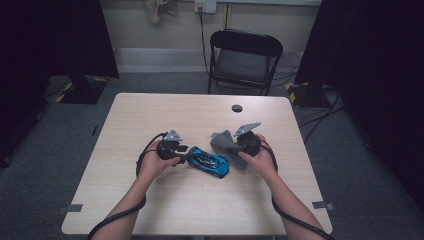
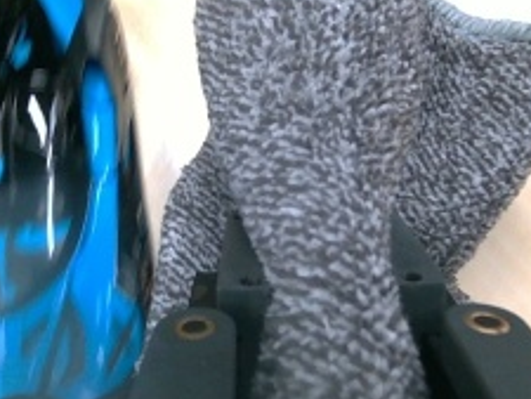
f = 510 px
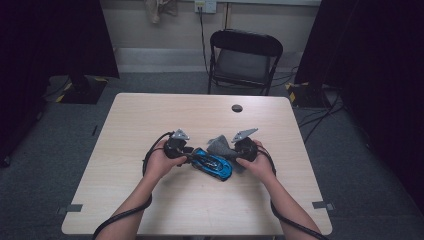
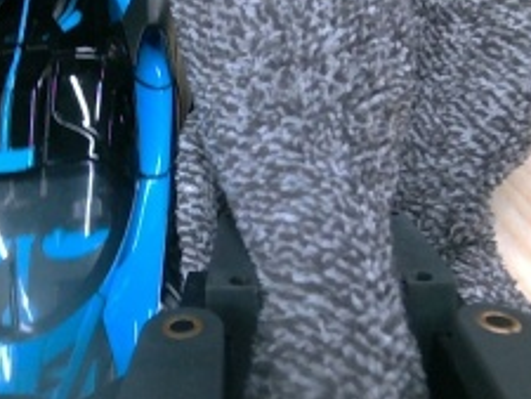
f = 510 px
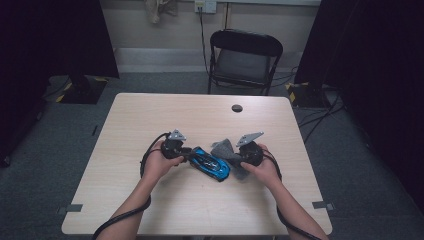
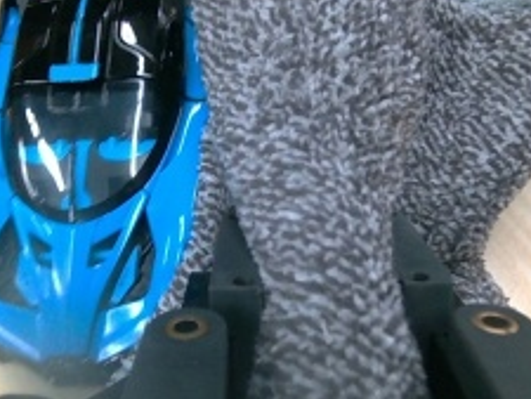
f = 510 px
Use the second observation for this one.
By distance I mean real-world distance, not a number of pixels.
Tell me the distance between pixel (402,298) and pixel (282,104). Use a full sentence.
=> Pixel (402,298) and pixel (282,104) are 0.03 m apart.
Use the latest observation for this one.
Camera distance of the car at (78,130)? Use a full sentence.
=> The scene depth at the car at (78,130) is 0.12 m.
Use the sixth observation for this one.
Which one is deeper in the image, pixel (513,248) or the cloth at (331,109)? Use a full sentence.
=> Seen from the camera, of the cloth at (331,109) and pixel (513,248) the further one is pixel (513,248).
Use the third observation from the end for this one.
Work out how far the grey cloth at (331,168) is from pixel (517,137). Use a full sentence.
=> Going straight from the grey cloth at (331,168) to pixel (517,137) covers 0.04 m.
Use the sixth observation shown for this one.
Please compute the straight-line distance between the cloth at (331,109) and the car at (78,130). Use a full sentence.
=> The cloth at (331,109) and the car at (78,130) sit about 0.07 m from each other.
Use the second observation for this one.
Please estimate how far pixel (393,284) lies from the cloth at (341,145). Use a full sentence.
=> A string stretched from pixel (393,284) to the cloth at (341,145) would measure 0.02 m.
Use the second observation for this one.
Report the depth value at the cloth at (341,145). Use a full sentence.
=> The scene depth at the cloth at (341,145) is 0.08 m.
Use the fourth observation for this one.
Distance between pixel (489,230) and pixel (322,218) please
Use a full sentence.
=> The actual distance between pixel (489,230) and pixel (322,218) is close to 0.05 m.
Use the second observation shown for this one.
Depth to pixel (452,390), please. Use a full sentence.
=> Relative to the camera, pixel (452,390) sits at a depth of 0.06 m.
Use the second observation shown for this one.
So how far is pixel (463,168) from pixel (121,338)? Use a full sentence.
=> The real-world distance between pixel (463,168) and pixel (121,338) is approximately 0.08 m.
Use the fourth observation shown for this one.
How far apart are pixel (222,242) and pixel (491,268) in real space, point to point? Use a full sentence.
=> The distance from pixel (222,242) to pixel (491,268) is 0.05 m.
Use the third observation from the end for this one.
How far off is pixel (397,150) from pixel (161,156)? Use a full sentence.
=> Pixel (161,156) and pixel (397,150) are 0.04 m apart.
